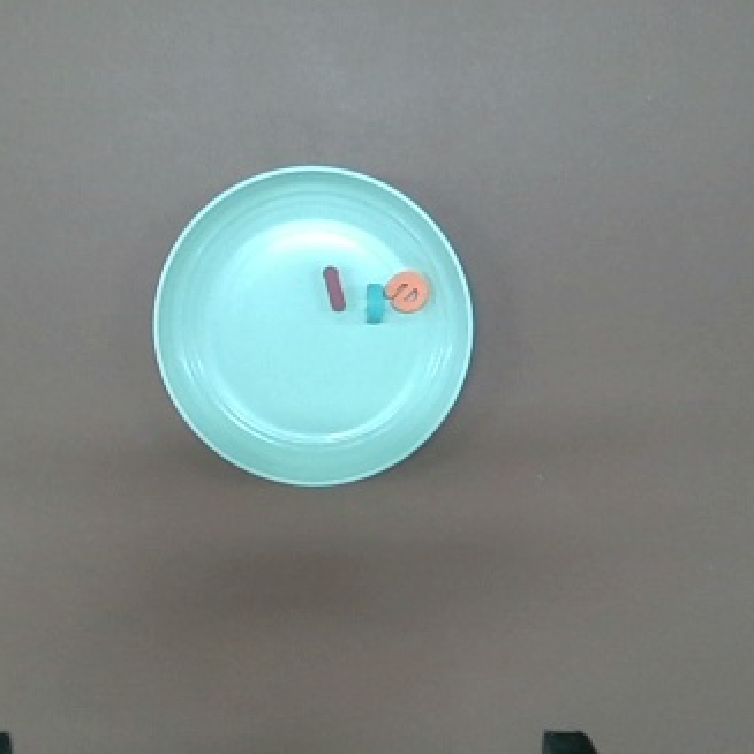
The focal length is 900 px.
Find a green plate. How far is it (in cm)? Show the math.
Location: (307, 393)
Edge pixels: (313, 167), (313, 485)
Size in pixels = 485 − 167 = 318 px
Real size ≈ 19.7 cm
Distance from the camera = focal length × real size ÷ size in pixels = 900 × 19.7 ÷ 318 = 55.8 cm
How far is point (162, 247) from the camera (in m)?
0.567
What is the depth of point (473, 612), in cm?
61.1
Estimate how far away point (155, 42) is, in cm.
54.3
